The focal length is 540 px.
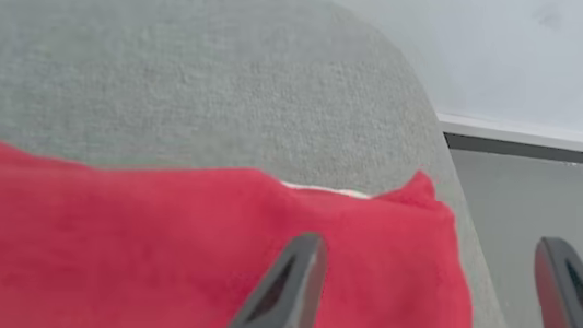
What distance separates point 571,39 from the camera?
596 mm

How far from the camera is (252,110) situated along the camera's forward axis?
0.292 meters

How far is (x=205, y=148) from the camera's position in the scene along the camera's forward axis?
265mm

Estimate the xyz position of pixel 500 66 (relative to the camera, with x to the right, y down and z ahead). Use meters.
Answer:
(0.253, -0.122, 0.631)

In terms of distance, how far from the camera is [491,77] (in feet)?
2.128

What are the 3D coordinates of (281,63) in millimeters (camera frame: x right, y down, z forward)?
(-5, -57, 321)

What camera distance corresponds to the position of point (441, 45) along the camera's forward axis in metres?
0.592

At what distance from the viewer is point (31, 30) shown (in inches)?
10.89

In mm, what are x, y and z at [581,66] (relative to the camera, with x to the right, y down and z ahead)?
(372, -130, 641)

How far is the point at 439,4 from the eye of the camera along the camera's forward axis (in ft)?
1.766

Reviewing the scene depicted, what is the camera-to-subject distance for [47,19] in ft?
0.934

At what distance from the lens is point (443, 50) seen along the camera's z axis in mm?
598

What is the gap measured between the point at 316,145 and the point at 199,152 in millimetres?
60
